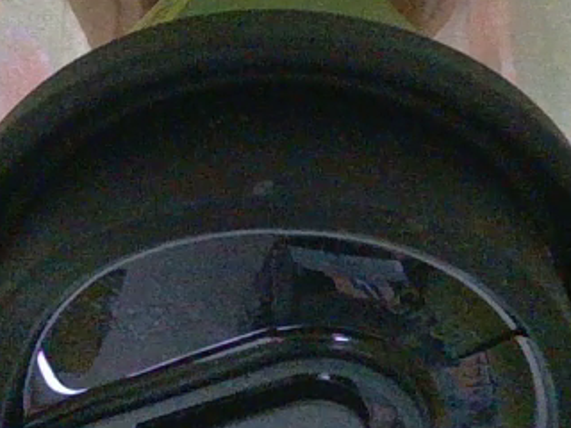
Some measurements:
From where the picture was taken, pixel <270, 414> is about 8.0 cm away.
From where the picture was taken, pixel <175, 148> is about 7.3 cm away.
From where the picture was taken, pixel <463, 252> is about 6.9 cm away.
From where the picture was taken, pixel <206, 305> is about 7.6 cm away.
From where the picture was taken, pixel <254, 414> is about 8.1 cm away.
